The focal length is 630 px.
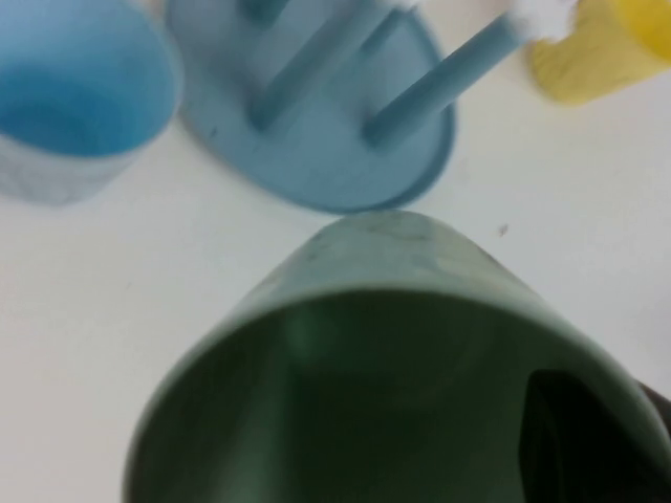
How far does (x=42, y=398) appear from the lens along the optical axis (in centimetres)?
26.8

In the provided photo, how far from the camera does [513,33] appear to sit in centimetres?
28.2

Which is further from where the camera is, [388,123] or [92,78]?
[388,123]

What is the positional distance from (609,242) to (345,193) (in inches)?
9.09

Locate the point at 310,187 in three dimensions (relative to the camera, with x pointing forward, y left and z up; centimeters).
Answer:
(35.9, 1.2, 4.2)

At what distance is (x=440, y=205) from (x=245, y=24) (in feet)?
0.531

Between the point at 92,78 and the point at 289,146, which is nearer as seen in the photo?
the point at 92,78

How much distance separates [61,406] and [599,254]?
377 mm

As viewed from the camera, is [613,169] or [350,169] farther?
[613,169]

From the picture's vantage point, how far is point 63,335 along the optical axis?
0.278 metres

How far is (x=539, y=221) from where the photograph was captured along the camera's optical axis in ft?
1.474

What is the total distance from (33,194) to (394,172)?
0.206m

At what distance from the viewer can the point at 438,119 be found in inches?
16.66

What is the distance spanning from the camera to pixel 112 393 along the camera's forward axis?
0.924 ft

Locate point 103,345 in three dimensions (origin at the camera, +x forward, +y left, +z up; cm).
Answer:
(28.5, 10.2, -3.8)

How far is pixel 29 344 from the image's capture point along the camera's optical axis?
27.1 centimetres

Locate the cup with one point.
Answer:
(399,357)

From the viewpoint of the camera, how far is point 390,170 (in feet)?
1.291
